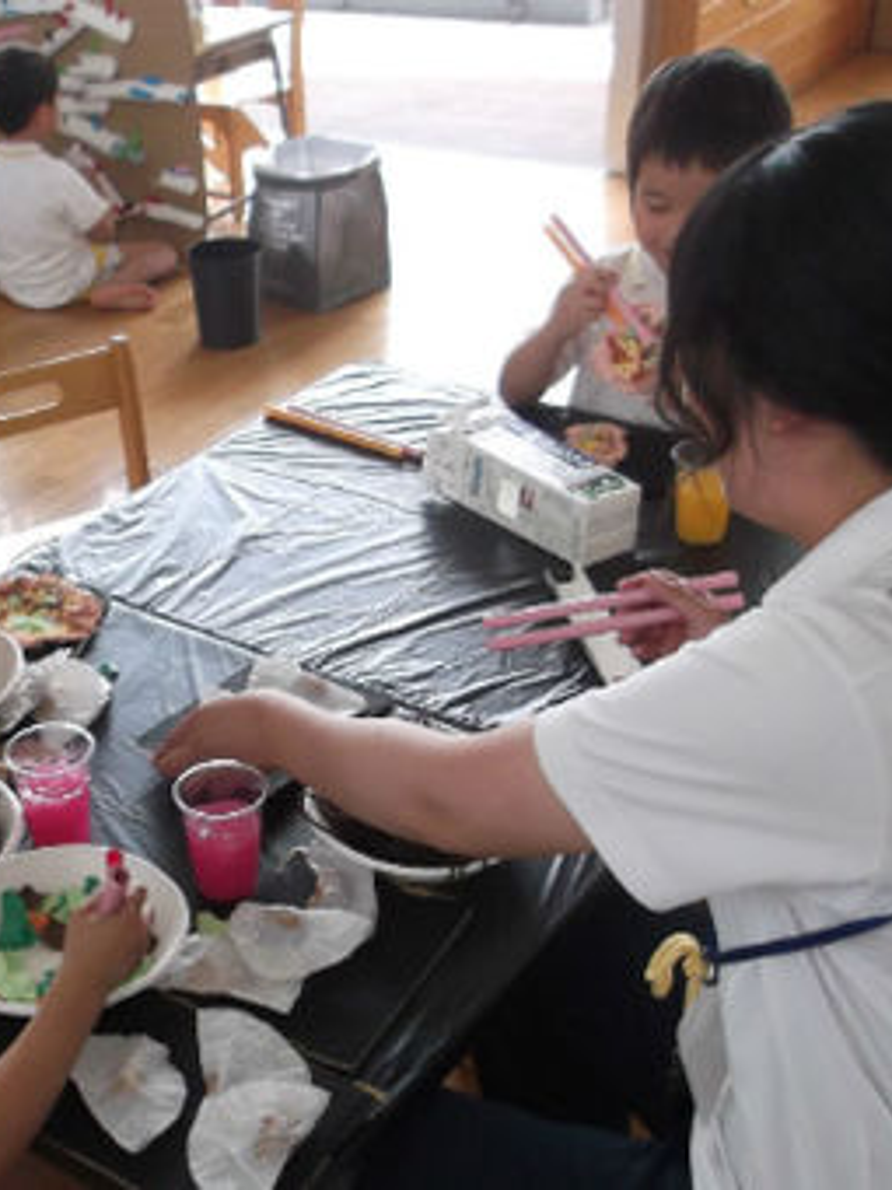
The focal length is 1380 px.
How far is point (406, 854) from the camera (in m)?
1.190
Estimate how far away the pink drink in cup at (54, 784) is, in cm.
127.7
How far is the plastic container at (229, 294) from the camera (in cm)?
394.7
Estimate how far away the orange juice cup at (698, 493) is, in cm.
167.6
